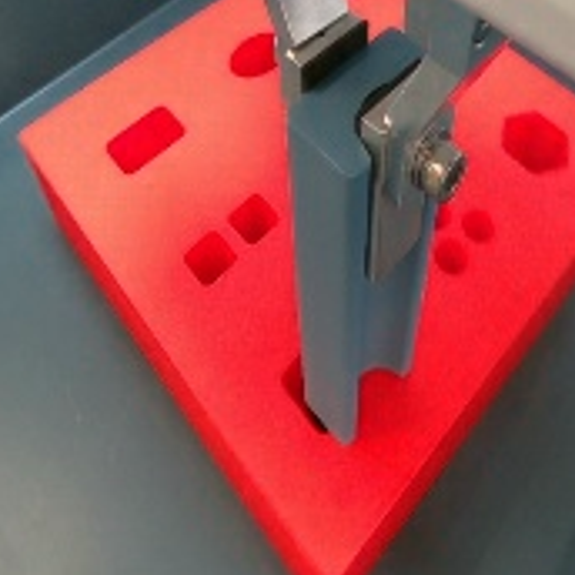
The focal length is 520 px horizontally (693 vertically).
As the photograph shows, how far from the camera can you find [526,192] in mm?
241

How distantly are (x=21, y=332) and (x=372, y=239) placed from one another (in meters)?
0.214

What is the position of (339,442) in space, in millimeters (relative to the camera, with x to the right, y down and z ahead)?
(19, 43, 188)

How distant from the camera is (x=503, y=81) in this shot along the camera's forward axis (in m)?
0.279

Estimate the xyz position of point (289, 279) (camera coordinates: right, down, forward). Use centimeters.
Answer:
(0.1, -0.3, 22.4)

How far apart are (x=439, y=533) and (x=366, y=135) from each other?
0.153 m

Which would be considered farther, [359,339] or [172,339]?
[172,339]

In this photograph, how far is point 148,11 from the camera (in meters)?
0.408

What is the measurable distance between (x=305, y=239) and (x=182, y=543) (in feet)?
0.430

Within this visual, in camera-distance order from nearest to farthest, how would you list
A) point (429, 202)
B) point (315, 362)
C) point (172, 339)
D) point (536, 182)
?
1. point (429, 202)
2. point (315, 362)
3. point (172, 339)
4. point (536, 182)

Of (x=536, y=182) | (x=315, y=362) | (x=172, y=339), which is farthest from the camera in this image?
(x=536, y=182)

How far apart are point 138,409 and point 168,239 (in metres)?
0.065

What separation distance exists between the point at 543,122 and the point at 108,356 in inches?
9.55

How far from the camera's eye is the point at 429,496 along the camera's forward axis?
0.228 m

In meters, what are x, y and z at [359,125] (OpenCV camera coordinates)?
(0.018, -0.029, 0.126)

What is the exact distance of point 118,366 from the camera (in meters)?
0.267

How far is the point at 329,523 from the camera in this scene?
17.6 centimetres

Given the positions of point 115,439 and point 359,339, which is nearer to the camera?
point 359,339

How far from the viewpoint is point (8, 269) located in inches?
11.78

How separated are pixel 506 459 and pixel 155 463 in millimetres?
163

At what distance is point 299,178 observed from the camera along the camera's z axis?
0.444ft

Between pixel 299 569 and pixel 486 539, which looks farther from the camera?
pixel 486 539

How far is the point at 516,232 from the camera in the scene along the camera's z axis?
0.756 ft
